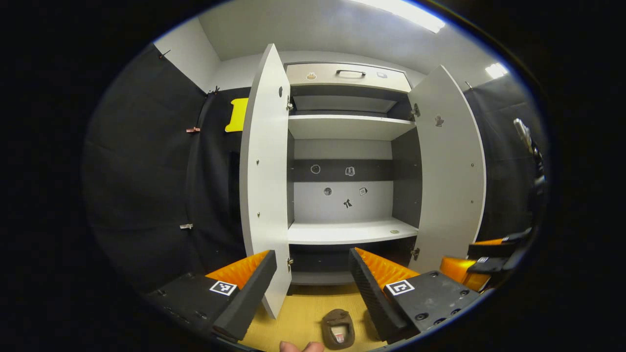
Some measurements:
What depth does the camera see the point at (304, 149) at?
About 74.7 centimeters.
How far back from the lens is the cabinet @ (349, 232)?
About 52.3 centimeters.
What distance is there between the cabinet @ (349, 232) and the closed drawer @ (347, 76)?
About 67.2 centimeters.
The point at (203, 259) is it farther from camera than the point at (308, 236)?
Yes.
